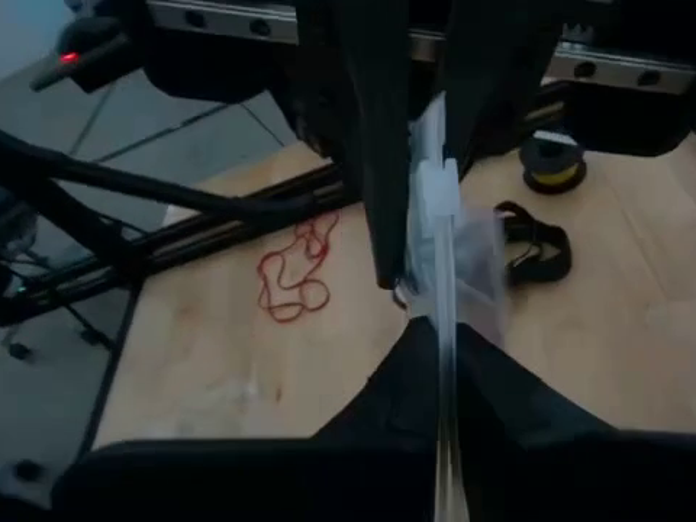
- sensor-to-spot at (79, 258) distance: 0.798 m
- the spot at (541, 147) distance from lens: 0.489 m
- measured depth of the spot at (93, 34): 0.857 m
- distance from camera to the spot at (312, 344): 0.509 m
- the spot at (293, 313) to the spot at (93, 34) dist: 0.667 m
- the spot at (202, 306) camera distance: 0.625 m
- distant one of the spot at (345, 379), the spot at (293, 313): the spot at (293, 313)
